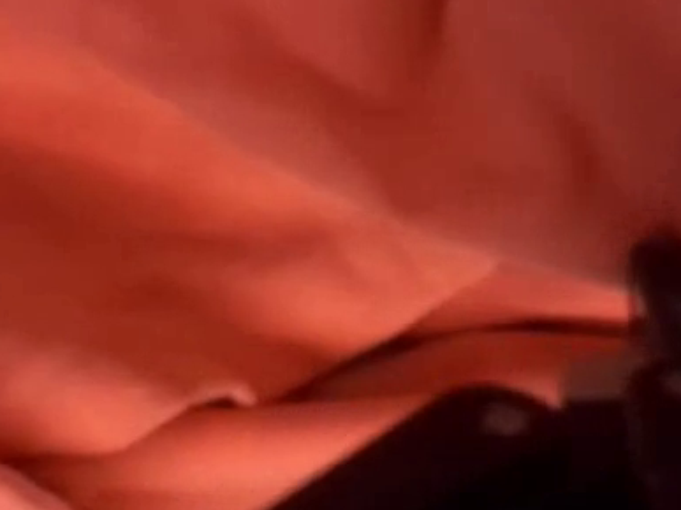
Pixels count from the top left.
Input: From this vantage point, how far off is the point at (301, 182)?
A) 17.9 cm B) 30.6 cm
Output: A
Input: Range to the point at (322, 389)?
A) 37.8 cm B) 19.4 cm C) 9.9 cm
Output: B
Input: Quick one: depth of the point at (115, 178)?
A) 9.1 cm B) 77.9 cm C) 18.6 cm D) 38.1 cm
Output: C
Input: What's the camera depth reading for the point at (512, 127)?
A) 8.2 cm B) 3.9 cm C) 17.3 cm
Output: C
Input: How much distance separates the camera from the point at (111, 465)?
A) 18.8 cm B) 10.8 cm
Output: A
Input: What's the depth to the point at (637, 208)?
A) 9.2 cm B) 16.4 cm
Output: B
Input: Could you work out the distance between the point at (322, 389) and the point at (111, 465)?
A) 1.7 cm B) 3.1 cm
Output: B
